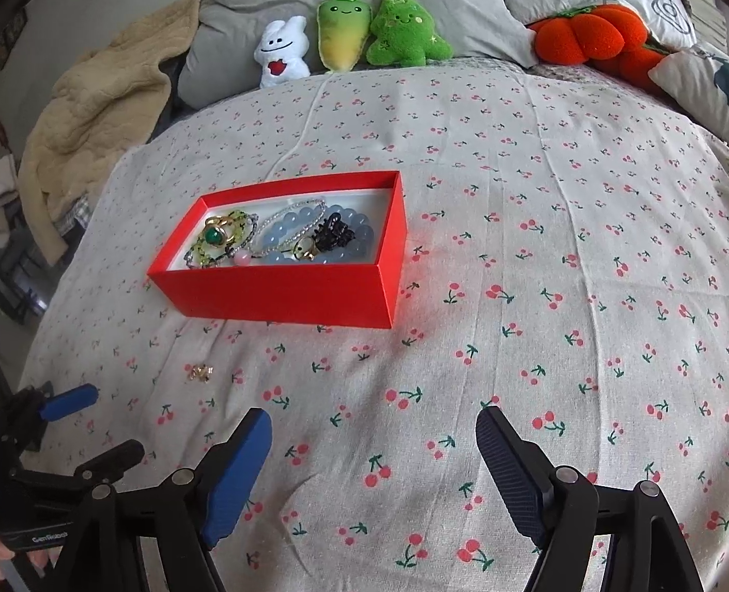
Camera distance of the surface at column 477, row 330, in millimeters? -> Close to 176 millimeters.
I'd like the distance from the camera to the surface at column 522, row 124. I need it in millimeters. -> 308 millimeters.
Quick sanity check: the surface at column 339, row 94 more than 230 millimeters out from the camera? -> Yes.
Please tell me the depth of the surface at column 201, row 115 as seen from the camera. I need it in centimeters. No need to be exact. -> Maybe 47 centimeters.
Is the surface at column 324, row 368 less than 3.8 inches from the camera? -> No.
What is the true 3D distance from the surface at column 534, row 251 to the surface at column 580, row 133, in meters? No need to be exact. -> They're about 0.23 meters apart.
